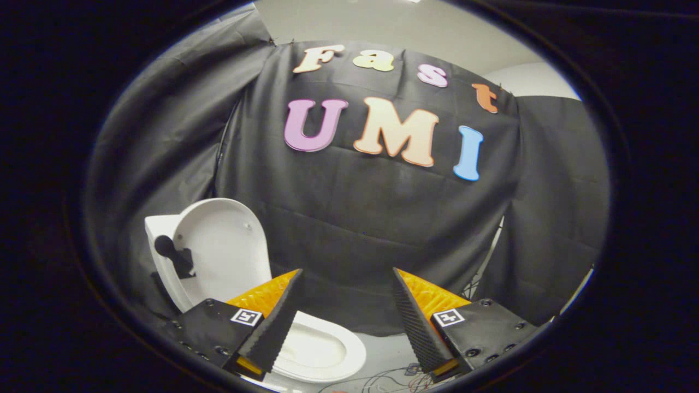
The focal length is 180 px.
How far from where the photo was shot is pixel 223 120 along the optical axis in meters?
0.60

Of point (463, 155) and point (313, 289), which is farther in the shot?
point (313, 289)

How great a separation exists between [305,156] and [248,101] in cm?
52.8

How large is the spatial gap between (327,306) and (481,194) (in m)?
0.98

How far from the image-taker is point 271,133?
73.4 cm

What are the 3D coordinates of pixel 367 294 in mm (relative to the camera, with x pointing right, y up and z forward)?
(68, -496, 751)

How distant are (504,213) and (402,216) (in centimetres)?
59.7

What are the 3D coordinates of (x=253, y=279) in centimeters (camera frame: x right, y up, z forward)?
(-28.4, -24.6, 40.9)

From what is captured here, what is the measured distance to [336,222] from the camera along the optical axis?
29.28 inches

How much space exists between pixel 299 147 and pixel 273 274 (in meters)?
0.73

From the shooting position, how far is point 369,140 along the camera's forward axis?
2.245 feet

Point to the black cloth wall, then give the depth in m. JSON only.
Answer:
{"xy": [383, 229], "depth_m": 0.725}

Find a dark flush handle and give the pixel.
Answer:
[169,251]

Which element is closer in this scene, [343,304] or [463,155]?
[463,155]

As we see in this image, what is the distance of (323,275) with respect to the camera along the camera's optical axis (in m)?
0.77

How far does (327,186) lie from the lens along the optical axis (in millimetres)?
734

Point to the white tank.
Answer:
[158,229]

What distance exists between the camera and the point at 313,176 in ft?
2.42

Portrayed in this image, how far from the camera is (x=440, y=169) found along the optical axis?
2.240ft
